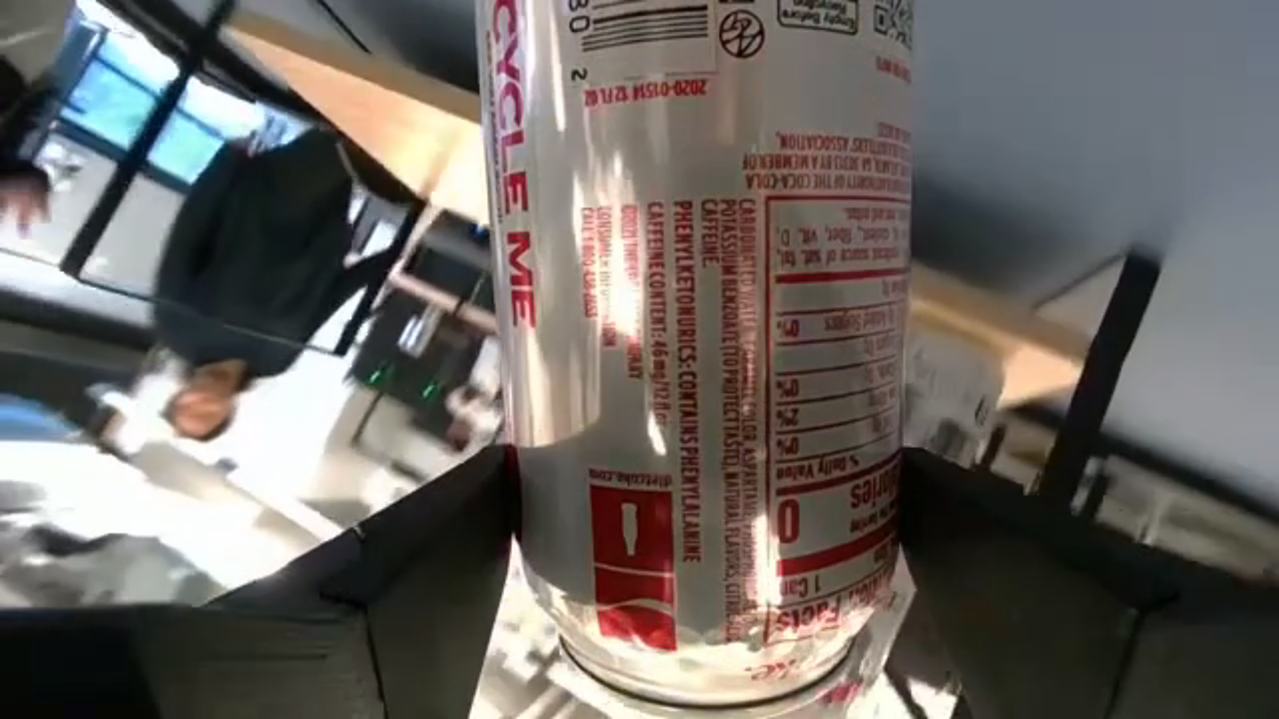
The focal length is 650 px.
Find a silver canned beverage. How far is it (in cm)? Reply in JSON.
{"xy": [700, 118], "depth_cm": 7.3}
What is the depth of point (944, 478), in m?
0.091
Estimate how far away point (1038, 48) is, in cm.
16.3
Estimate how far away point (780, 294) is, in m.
0.077
